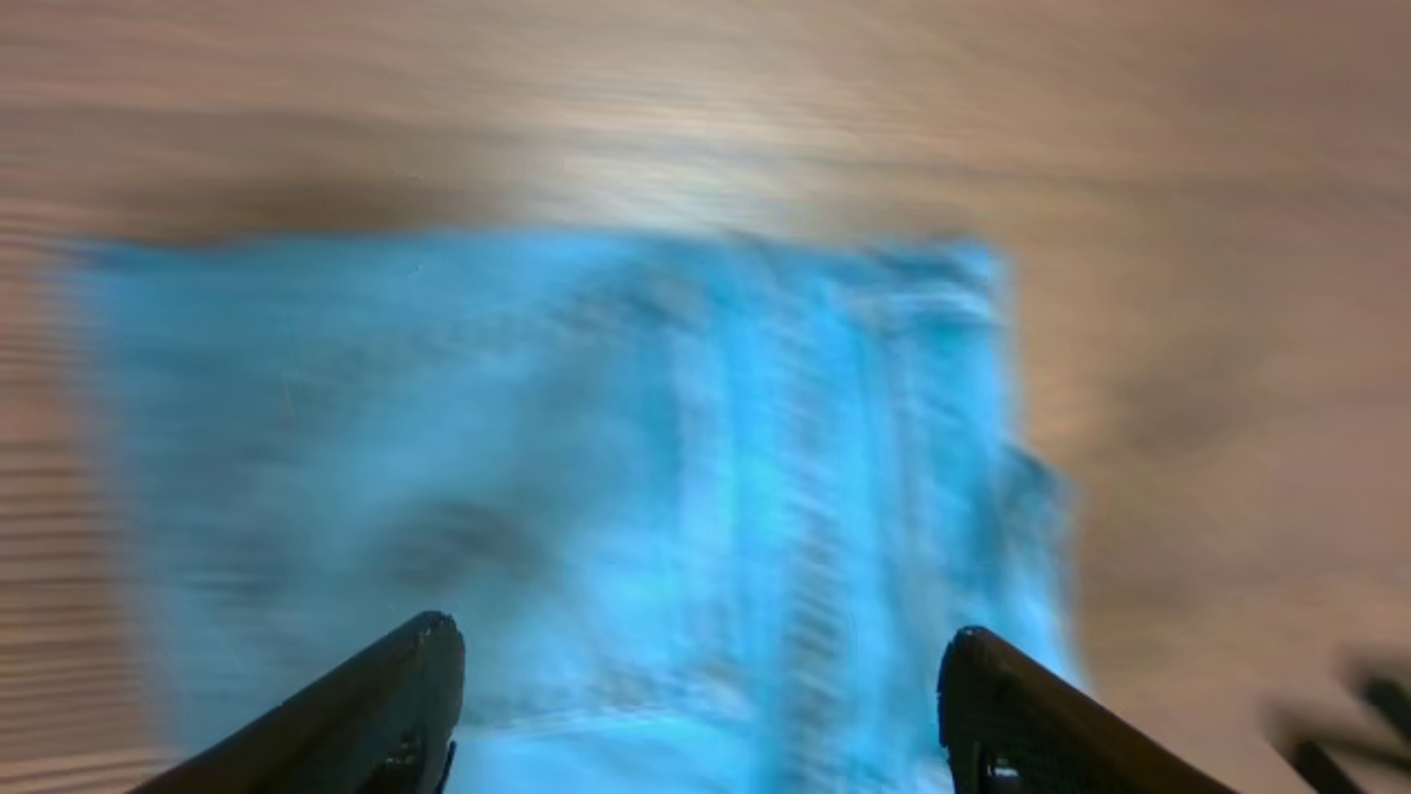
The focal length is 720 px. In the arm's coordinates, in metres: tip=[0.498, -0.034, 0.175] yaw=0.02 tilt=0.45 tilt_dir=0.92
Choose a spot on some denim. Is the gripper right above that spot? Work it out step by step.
Denim: at (640, 444)
Spot straight below the gripper: (565, 436)
Gap right in the image ≈ 0.028 m
Gap up in the image ≈ -0.005 m
Image right, in the arm's axes = (cos(yaw), sin(yaw)) = (cos(0.02), sin(0.02)) = (1.000, 0.020)
Image up, in the arm's axes = (-sin(yaw), cos(yaw)) = (-0.020, 1.000)
Move = gap right × image right + gap up × image up = 0.028 × (1.000, 0.020) + (-0.005) × (-0.020, 1.000) = (0.028, -0.004) m
New position = tip + move = (0.498, -0.034) + (0.028, -0.004) = (0.526, -0.038) m
Distance to move = √(0.028² + (-0.004)²) = 0.028 m
Lined up (within 0.02 m)? 0.028 ≥ 0.02, so no
